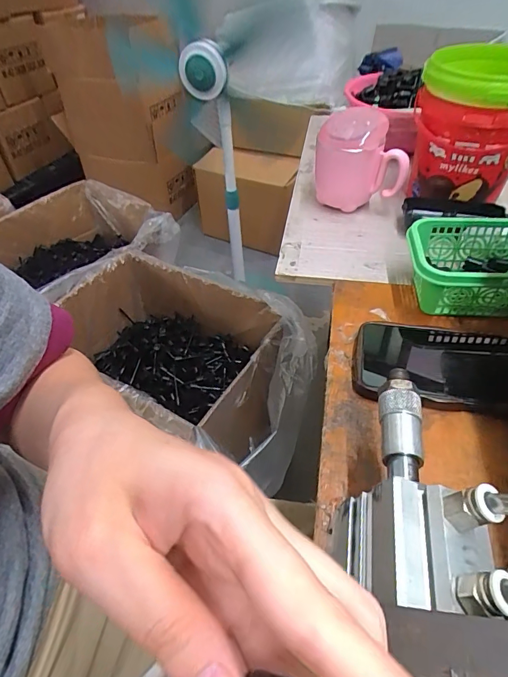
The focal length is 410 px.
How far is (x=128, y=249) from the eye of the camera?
0.978 metres

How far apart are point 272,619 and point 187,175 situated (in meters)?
1.787

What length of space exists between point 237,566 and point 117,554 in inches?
1.30

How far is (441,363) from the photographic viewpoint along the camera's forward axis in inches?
16.16

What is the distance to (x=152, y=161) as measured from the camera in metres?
1.718

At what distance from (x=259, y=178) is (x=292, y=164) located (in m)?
0.165

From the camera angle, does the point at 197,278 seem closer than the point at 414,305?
No

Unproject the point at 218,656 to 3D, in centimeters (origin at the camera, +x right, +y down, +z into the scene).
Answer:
(-0.9, 8.5, 11.0)

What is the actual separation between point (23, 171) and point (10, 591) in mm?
2314

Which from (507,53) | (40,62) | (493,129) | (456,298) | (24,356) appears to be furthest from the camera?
(40,62)

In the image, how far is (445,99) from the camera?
43.0 cm

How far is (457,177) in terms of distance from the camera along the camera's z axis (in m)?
0.464

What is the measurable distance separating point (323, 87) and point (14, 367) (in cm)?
148.7

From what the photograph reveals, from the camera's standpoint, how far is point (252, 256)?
169.9 centimetres

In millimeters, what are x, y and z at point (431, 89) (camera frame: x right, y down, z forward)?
(193, -270, 446)

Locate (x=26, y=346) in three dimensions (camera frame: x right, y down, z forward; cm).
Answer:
(-13.8, 0.5, 24.9)

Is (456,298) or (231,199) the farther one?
(231,199)

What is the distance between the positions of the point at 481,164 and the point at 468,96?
7.2cm

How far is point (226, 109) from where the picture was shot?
3.121 feet

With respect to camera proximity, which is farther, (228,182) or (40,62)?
(40,62)

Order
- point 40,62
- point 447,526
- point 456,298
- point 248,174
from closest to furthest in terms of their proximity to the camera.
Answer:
point 447,526 < point 456,298 < point 248,174 < point 40,62

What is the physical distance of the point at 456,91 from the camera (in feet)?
1.351

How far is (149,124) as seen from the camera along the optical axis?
5.271 feet
